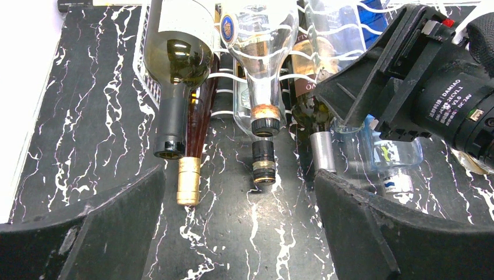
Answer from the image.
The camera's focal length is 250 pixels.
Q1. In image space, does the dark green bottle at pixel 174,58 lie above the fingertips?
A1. Yes.

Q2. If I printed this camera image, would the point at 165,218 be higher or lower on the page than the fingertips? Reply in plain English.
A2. The point at 165,218 is lower in the camera image.

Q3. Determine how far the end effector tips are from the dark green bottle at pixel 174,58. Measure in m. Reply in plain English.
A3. The separation between the fingertips and the dark green bottle at pixel 174,58 measures 0.160 m.

